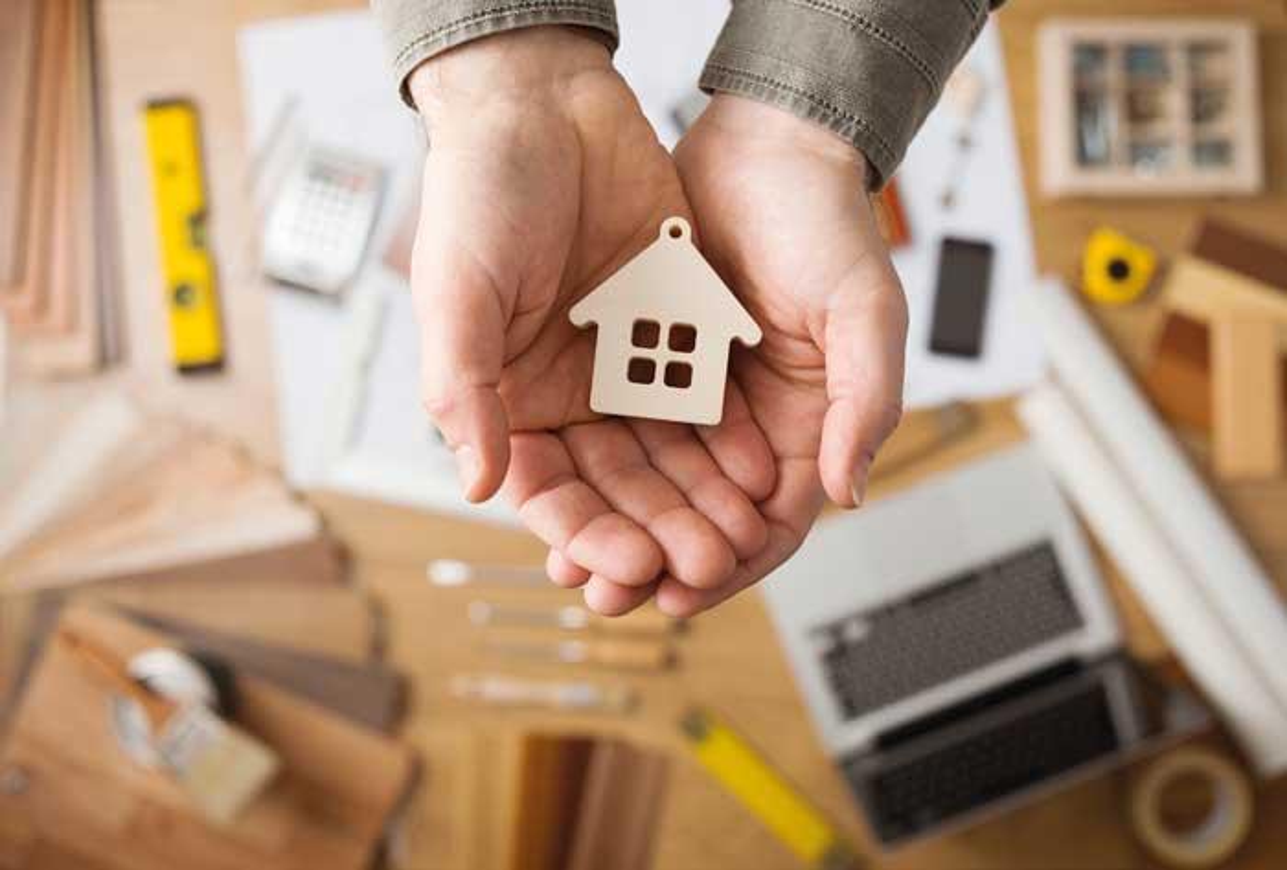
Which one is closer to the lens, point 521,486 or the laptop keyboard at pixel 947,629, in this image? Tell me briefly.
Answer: Point 521,486 is closer.
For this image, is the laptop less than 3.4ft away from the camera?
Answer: No.
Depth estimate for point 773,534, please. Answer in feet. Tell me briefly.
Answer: It's roughly 4.5ft from the lens.
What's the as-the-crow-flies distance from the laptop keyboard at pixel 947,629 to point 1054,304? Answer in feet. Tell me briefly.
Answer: Looks like 1.0ft.
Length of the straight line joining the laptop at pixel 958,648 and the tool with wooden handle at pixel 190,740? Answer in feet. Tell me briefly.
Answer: About 2.2ft.
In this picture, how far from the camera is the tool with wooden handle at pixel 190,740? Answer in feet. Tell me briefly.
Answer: Maybe 5.8ft.
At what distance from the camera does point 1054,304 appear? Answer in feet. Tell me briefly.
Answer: About 5.9ft from the camera.
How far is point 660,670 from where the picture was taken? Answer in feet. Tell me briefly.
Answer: Maybe 6.0ft.
